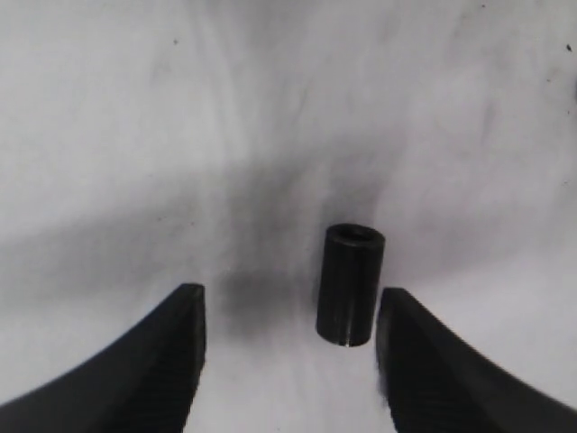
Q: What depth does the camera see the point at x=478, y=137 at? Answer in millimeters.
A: 138
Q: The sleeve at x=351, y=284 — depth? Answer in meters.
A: 0.128
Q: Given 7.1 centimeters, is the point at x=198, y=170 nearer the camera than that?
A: nope
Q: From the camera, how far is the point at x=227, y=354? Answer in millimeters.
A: 144
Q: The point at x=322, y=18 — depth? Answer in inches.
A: 4.6
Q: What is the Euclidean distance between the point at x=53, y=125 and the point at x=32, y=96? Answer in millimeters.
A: 8
